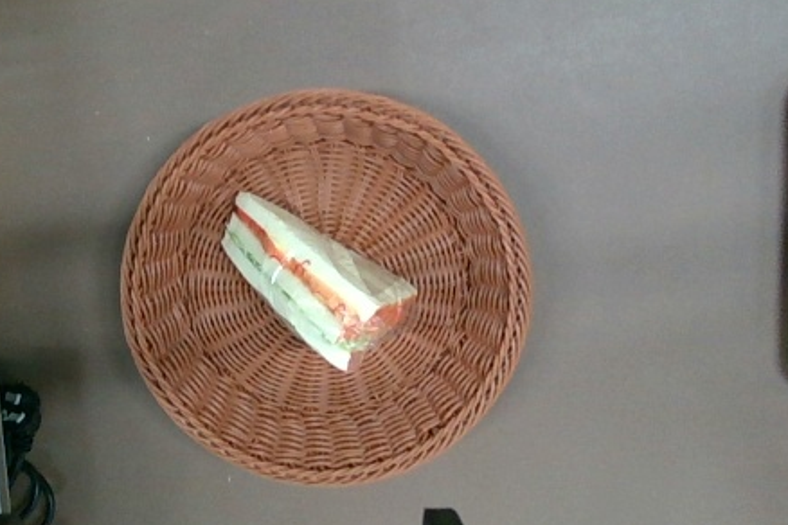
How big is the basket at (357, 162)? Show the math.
Real size ≈ 29.0 cm
Edges: (121, 287), (529, 287)
Apparent size = 529 - 121 = 408 px
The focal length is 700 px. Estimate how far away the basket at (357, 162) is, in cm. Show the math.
Distance from the camera = focal length × real size / apparent size = 700 × 29.0 / 408 = 49.8 cm
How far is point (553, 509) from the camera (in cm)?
58.8
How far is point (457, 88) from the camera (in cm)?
51.9
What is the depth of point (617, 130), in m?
0.523
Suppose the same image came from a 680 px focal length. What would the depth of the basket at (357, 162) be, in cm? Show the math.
Distance from the camera = focal length × real size / apparent size = 680 × 29.0 / 408 = 48.3 cm
